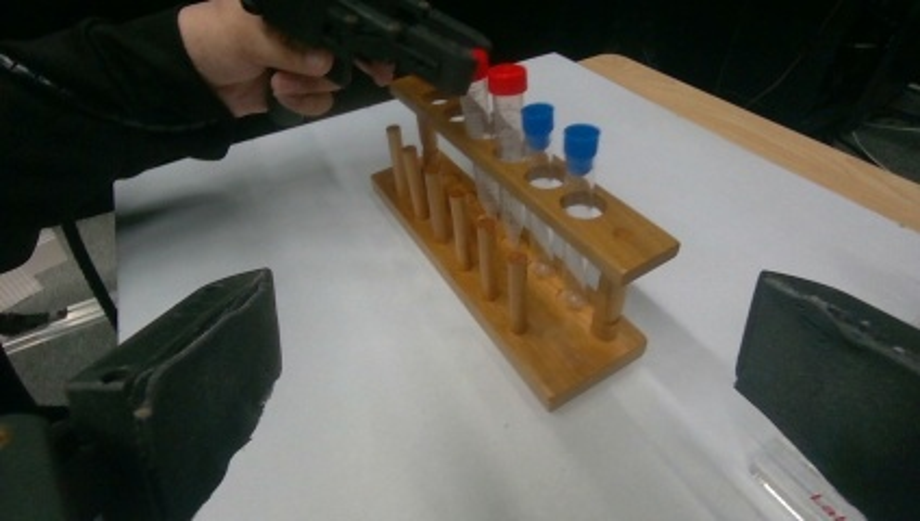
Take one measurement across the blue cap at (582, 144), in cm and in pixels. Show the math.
True size: about 2.2 cm
Edge pixels: (582, 124), (582, 174)
Apparent size = 174 - 124 = 50 px
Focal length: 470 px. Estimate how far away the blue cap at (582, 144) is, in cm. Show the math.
Depth = focal length * true size / apparent size = 470 * 2.2 / 50 = 20.7 cm
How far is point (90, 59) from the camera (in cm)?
27.9
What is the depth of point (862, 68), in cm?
129.0
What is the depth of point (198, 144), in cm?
35.0
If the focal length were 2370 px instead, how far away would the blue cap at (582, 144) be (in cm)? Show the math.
Depth = focal length * true size / apparent size = 2370 * 2.2 / 50 = 104.3 cm
